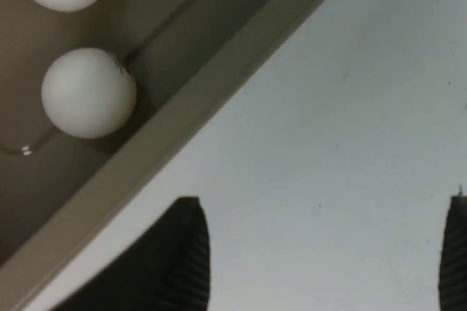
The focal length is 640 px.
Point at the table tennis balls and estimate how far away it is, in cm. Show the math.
Pixel: (88, 92)
Edge pixels: (57, 59), (117, 129)
Size in the image = √((117 − 57)² + (129 − 59)²) = 92 px
True size ≈ 4.0 cm
Distance = focal length × true size ÷ size in the image = 640 × 4.0 ÷ 92 = 27.8 cm
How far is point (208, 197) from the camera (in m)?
0.307
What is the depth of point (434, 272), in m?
0.309
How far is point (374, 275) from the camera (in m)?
0.306
